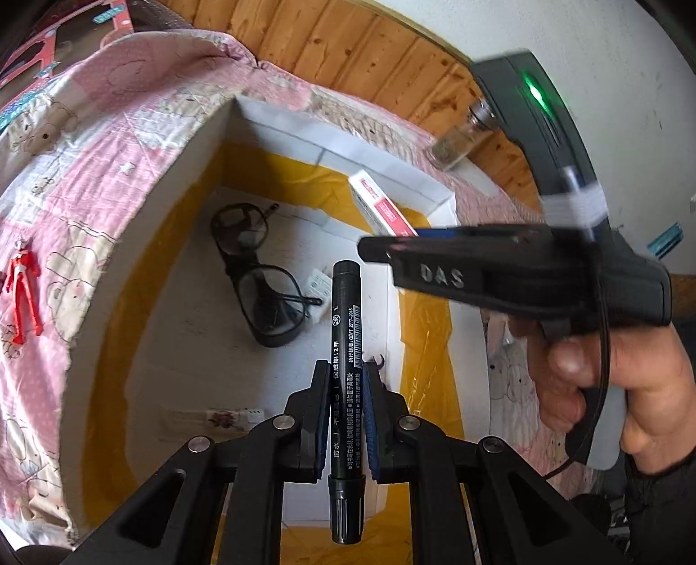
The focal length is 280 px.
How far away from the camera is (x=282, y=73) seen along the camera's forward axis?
17.71 inches

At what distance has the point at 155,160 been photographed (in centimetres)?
24.6

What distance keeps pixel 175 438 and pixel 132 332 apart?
3.58 inches

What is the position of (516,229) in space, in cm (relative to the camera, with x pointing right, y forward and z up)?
(9.9, 13.8, 3.3)

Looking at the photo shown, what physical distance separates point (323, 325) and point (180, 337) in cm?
13.1

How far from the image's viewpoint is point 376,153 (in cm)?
21.9

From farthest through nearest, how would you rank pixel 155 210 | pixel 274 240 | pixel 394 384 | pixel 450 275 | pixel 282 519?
1. pixel 274 240
2. pixel 394 384
3. pixel 282 519
4. pixel 155 210
5. pixel 450 275

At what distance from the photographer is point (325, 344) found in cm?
25.1

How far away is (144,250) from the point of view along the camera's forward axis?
12.5 cm

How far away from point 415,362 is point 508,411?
0.770ft

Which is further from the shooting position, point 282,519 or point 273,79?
point 273,79

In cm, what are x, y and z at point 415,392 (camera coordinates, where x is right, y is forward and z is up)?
(5.9, 22.0, -9.5)

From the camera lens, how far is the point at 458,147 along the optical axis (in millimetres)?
488

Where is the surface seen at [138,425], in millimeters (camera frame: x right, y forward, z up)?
(-158, 142, -105)

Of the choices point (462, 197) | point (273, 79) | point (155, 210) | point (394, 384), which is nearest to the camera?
point (155, 210)

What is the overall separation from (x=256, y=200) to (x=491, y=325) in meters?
0.365

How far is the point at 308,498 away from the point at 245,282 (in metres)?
0.193

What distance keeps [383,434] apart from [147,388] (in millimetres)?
192

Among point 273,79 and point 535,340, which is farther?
point 273,79

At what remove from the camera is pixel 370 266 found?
12.48 inches

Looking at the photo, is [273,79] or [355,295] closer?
[355,295]

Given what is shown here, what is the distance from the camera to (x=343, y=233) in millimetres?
310

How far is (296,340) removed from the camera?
9.45 inches
